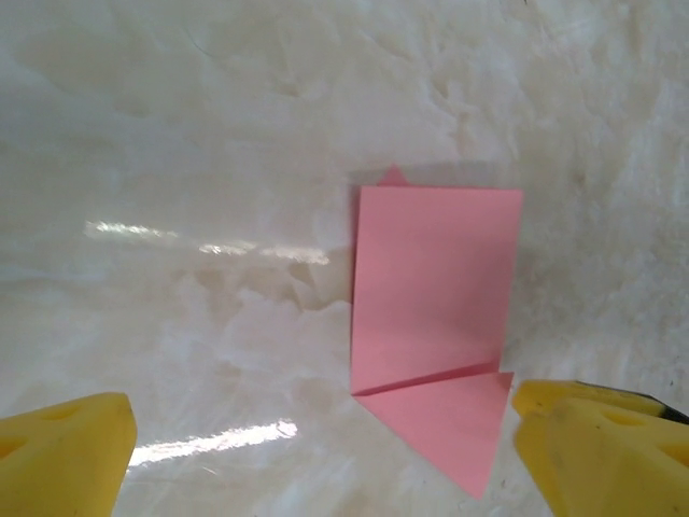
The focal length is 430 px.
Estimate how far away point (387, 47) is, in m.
0.18
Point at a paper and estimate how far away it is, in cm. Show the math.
Location: (436, 248)
Opposite edges: (426, 457), (441, 187)
Apparent size = sqrt((441 - 426)^2 + (457 - 187)^2) = 270 px
Actual size ≈ 14.6 cm
Distance from the camera = focal length * actual size / apparent size = 430 * 14.6 / 270 = 23.3 cm
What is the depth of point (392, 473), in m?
0.22
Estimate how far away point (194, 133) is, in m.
0.14
